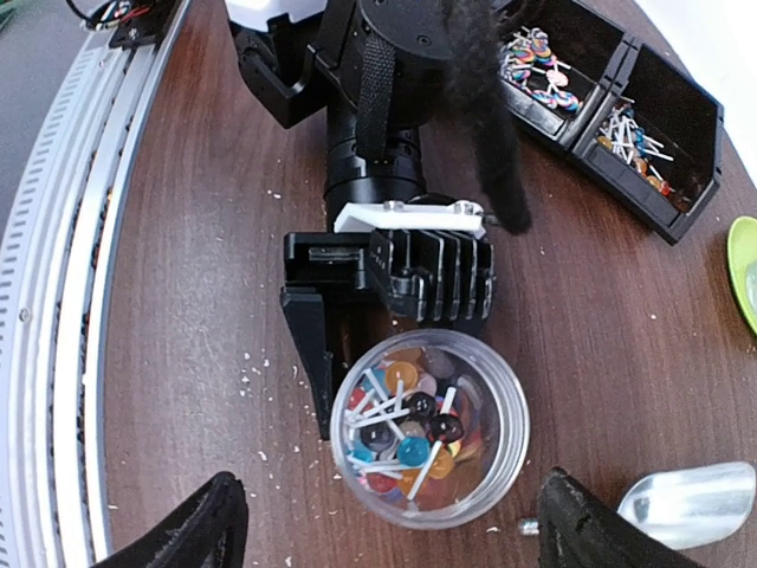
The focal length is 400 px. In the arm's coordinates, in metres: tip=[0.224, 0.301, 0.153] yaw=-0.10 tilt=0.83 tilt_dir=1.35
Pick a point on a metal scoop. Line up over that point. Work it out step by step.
Metal scoop: pixel (687, 503)
Where the gripper would land: (369, 475)
Gap right in the picture ≈ 0.216 m
Gap up in the picture ≈ -0.054 m
Picture right, in the arm's axes = (cos(yaw), sin(yaw)) = (cos(-0.10), sin(-0.10)) = (0.995, -0.100)
Picture up, in the arm's axes = (-sin(yaw), cos(yaw)) = (0.100, 0.995)
Move = gap right × picture right + gap up × picture up = 0.216 × (0.995, -0.100) + (-0.054) × (0.100, 0.995) = (0.210, -0.075) m
New position = tip + move = (0.224, 0.301) + (0.210, -0.075) = (0.434, 0.226) m
Length of the move = √(0.210² + (-0.075)²) = 0.223 m
Already lined up (within 0.02 m)? 0.223 ≥ 0.02, so no
